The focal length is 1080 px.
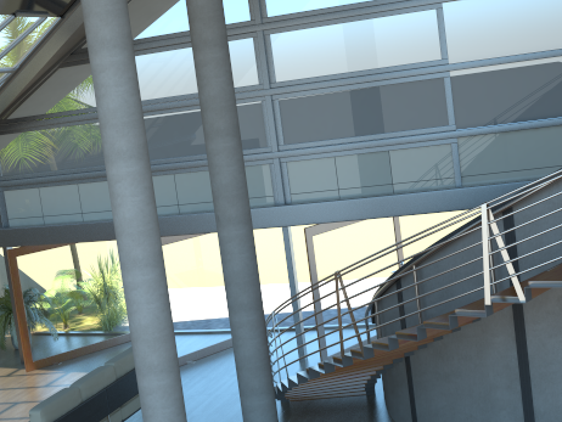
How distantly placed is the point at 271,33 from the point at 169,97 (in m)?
1.82

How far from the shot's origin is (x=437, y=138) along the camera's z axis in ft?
47.6

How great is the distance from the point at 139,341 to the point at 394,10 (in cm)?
706

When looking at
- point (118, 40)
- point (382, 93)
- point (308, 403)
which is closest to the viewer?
point (118, 40)

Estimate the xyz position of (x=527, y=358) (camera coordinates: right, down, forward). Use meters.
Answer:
(2.24, 1.35, 9.97)

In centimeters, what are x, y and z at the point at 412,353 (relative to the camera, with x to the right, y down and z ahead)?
(135, 146, 1117)

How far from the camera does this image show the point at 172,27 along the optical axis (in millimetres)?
15426

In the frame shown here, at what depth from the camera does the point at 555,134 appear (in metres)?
14.3

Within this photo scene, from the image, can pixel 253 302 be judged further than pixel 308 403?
No

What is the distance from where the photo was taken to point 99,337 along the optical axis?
17764 millimetres

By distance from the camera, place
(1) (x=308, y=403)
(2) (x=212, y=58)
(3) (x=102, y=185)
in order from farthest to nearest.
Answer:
(3) (x=102, y=185) → (1) (x=308, y=403) → (2) (x=212, y=58)

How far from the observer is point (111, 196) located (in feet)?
29.7

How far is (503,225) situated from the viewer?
391 inches

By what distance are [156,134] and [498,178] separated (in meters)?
4.93

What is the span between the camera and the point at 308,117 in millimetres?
14987

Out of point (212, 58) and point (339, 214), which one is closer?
point (212, 58)

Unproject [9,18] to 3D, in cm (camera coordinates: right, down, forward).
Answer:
(-338, -239, 1327)

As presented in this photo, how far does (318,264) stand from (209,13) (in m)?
4.90

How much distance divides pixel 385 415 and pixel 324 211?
3340 mm

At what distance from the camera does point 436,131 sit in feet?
47.7

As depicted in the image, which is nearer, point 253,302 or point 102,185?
point 253,302

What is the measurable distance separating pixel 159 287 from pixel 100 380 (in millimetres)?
3641

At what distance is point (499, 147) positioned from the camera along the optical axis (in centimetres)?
1443
